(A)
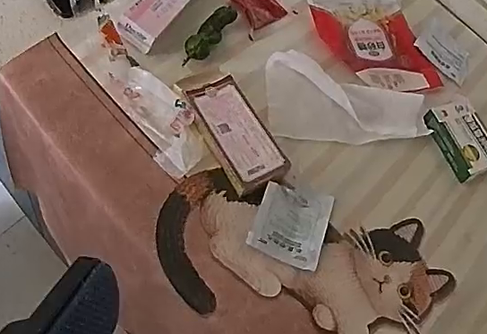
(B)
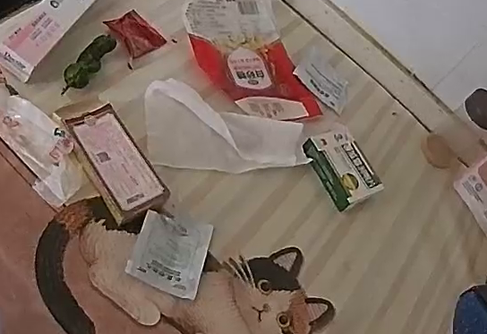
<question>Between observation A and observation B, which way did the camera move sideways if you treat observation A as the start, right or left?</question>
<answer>Right.</answer>
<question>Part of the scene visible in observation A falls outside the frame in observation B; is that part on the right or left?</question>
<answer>Left.</answer>
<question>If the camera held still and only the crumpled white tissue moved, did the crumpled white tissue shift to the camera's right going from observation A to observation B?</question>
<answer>No.</answer>
